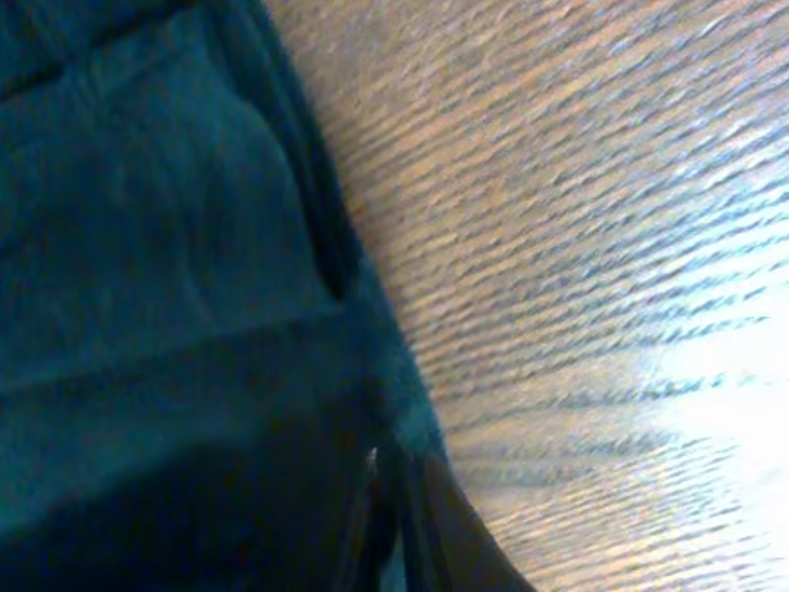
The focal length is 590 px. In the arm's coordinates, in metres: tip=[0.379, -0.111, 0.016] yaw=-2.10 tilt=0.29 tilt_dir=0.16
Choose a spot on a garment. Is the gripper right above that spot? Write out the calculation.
Garment: pixel (118, 382)
Spot straight below the gripper: (410, 413)
Offset right in the picture ≈ -0.065 m
Offset up in the picture ≈ 0.002 m
Picture right, in the arm's axes = (cos(yaw), sin(yaw)) = (cos(-2.10), sin(-2.10)) = (-0.505, -0.863)
Picture up, in the arm's axes = (-sin(yaw), cos(yaw)) = (0.863, -0.505)
Move = offset right × picture right + offset up × picture up = -0.065 × (-0.505, -0.863) + 0.002 × (0.863, -0.505) = (0.035, 0.055) m
New position = tip + move = (0.379, -0.111) + (0.035, 0.055) = (0.414, -0.056) m
Length of the move = √(0.035² + 0.055²) = 0.065 m
Lined up (within 0.02 m)? 0.065 ≥ 0.02, so no
